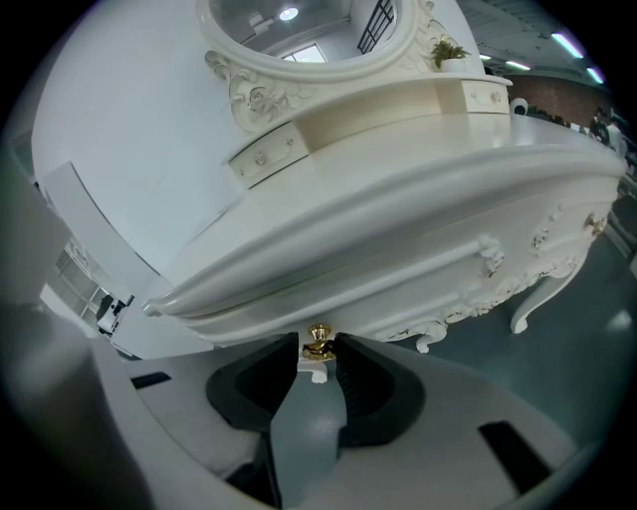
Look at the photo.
Question: Estimate the distance from the camera to the spot at pixel x=263, y=253. Measure in centimetres.
Answer: 6.7

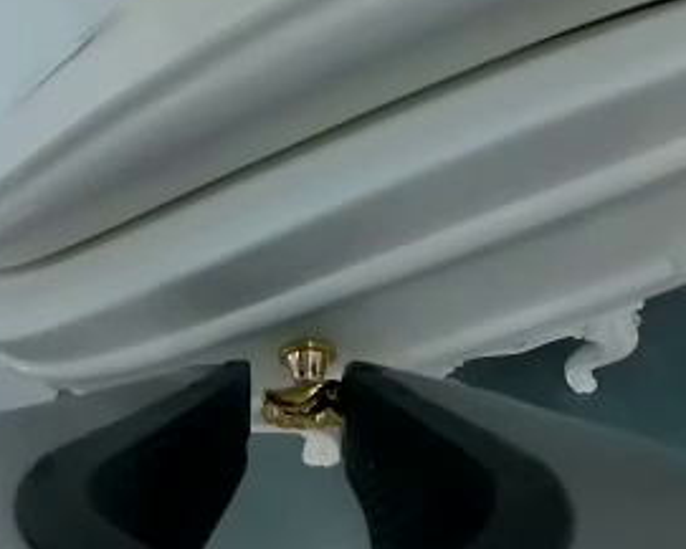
Question: Estimate the distance from the camera to the spot at pixel x=472, y=39. Measure in centimetres.
Answer: 7.5

